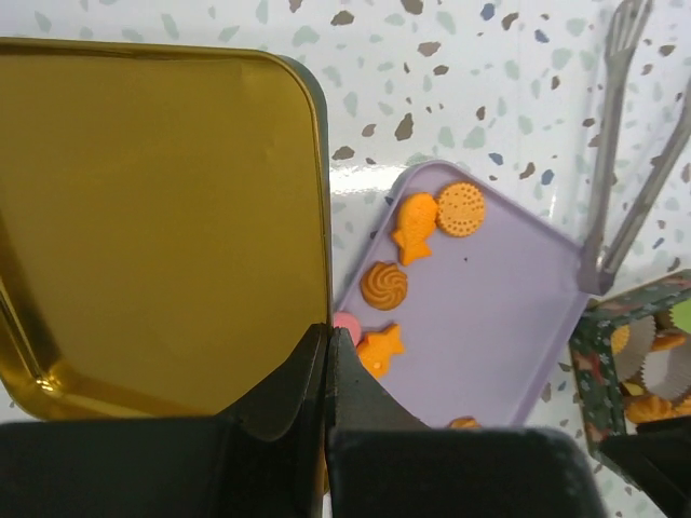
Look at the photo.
At a constant speed, which of the gold tin lid or the swirl cookie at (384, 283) would the camera reach sooner if heading straight for it?
[A] the swirl cookie
[B] the gold tin lid
-> B
Is the gold tin lid the wrong answer to 'which is more to the right in this image, the gold tin lid or the swirl cookie?'
[A] yes
[B] no
-> A
If I drag the gold tin lid straight toward the swirl cookie, which way does it move in the image, left or right?
[A] left
[B] right
-> B
If a depth map placed the gold tin lid at the distance where the swirl cookie really is, would the mapped distance for the gold tin lid be too low or too high?
[A] too high
[B] too low
-> A
